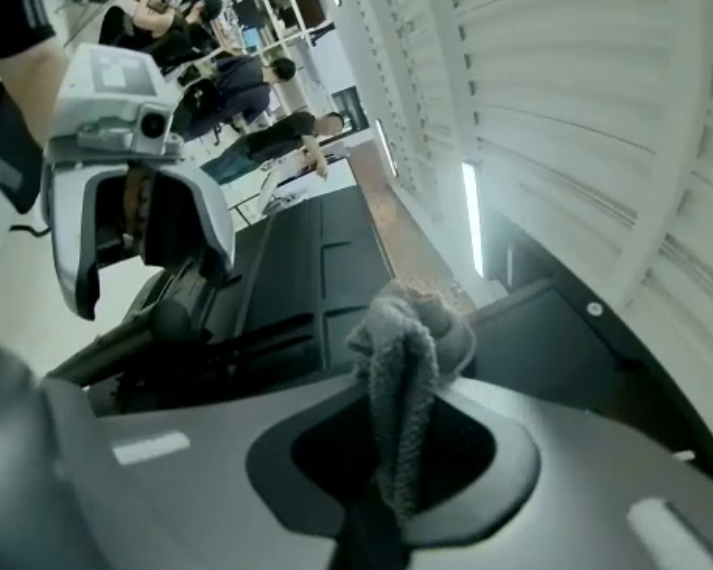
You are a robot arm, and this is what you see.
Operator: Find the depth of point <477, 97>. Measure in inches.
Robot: 56.6
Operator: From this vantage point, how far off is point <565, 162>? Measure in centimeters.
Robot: 94.2
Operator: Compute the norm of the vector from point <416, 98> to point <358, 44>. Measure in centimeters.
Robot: 199.8
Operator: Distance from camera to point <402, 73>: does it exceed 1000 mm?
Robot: Yes
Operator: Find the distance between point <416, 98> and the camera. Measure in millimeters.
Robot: 2688
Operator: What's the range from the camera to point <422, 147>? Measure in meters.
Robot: 3.240
